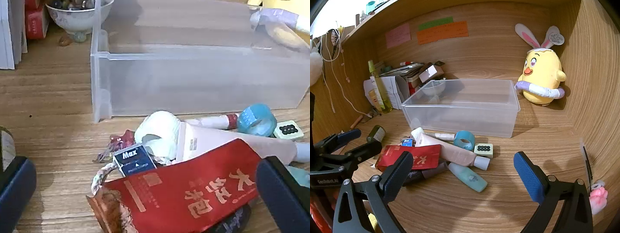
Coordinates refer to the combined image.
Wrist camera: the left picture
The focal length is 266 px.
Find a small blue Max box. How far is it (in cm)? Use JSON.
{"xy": [136, 158], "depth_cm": 20.9}
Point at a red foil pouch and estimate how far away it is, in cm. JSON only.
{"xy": [181, 202], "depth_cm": 16.0}
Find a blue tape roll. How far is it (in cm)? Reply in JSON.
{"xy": [256, 120], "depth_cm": 23.3}
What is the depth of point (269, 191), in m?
0.090
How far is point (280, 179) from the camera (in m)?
0.084
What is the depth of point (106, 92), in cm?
23.8
